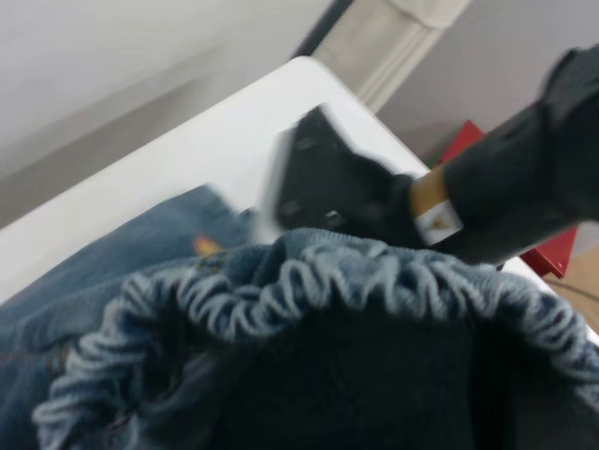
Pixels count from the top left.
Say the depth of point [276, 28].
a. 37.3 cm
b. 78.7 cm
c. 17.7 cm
b
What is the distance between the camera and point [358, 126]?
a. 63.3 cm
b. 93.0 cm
a
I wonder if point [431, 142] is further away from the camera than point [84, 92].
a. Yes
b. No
a
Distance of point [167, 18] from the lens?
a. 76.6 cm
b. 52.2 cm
b
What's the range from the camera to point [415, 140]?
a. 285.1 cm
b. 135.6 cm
b
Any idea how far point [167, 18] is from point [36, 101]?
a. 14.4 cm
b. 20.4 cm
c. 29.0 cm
a
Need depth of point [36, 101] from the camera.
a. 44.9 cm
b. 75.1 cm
a
